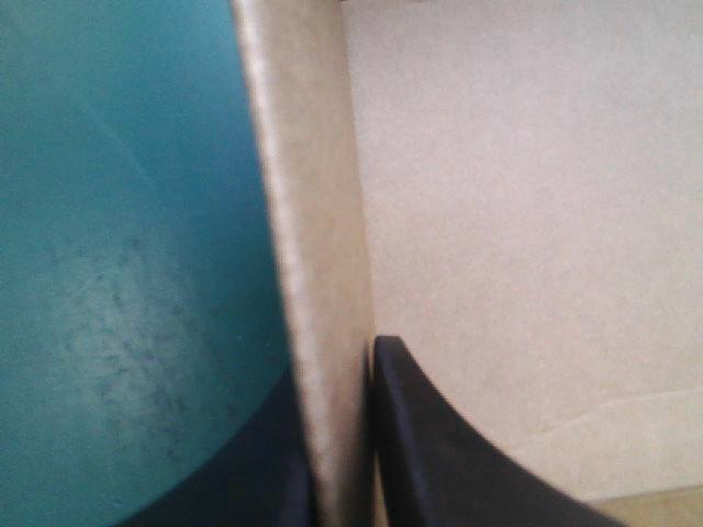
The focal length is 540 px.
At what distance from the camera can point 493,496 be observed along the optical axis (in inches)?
2.48

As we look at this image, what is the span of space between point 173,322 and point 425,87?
4.57 inches

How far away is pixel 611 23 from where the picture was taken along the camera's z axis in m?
0.169

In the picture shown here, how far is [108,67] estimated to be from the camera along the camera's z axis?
17.7cm

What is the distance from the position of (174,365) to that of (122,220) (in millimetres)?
53

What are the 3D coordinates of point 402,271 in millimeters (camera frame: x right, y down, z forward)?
(19, 12, 183)

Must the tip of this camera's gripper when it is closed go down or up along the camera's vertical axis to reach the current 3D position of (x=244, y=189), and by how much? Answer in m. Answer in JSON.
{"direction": "up", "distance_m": 0.047}

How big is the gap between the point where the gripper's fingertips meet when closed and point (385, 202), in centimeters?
7.3

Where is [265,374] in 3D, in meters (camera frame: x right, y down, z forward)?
(-0.029, 0.049, 0.191)

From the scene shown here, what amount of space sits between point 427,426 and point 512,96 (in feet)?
0.407

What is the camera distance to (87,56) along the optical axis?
0.176 meters

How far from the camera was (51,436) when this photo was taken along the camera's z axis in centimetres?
19.4

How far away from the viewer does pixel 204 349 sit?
19.0 cm

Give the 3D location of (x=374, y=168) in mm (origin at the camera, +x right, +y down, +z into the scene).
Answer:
(9, -22, 176)

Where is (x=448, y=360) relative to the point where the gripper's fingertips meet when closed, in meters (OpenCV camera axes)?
(0.034, 0.012, 0.068)

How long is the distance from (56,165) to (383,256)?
112 millimetres

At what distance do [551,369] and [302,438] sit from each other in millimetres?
136

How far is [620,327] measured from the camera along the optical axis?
0.186m

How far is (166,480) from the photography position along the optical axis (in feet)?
0.646

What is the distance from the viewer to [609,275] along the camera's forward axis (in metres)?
0.183

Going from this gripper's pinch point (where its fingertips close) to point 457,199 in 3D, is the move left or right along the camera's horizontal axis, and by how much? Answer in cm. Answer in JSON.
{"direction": "right", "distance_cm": 3.5}

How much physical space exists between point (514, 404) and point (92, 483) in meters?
0.153
